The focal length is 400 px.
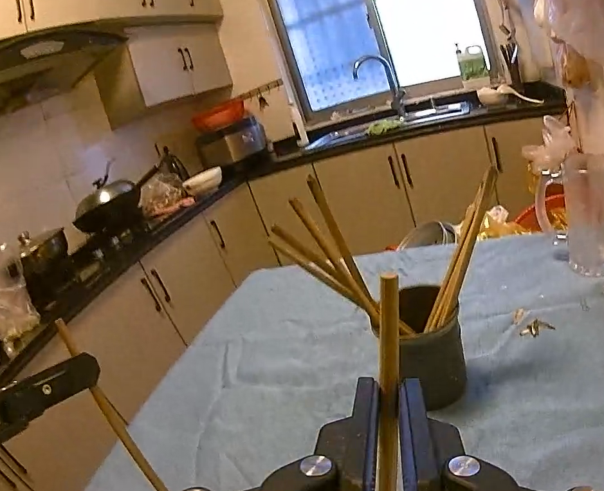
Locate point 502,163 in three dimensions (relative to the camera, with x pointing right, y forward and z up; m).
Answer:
(0.750, 1.360, 0.334)

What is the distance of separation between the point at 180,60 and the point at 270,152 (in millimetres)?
718

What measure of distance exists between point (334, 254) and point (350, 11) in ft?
6.878

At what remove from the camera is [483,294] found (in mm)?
475

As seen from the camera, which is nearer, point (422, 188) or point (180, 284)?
point (180, 284)

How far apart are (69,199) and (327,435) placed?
1842mm

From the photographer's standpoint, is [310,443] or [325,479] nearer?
[325,479]

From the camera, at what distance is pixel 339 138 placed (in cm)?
177.9

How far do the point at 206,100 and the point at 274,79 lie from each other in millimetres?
469

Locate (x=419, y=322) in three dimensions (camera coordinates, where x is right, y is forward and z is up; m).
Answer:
(0.113, 0.367, -0.075)

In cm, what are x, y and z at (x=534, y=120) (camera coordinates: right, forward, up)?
(83.0, 122.9, 49.1)

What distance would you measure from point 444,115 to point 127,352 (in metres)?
1.460

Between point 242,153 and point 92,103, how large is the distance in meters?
0.845

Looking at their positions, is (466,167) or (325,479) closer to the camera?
(325,479)

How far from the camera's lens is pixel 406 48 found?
6.221ft

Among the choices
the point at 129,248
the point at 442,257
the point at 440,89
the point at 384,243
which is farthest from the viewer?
the point at 440,89

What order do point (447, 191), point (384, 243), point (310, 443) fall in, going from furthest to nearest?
point (384, 243) > point (447, 191) > point (310, 443)

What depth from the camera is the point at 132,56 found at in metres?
1.565

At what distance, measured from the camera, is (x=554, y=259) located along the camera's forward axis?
480mm

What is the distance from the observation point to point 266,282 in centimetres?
75.1

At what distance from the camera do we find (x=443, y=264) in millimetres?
576

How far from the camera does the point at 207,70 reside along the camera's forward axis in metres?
2.051

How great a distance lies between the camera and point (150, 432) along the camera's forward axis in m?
0.460
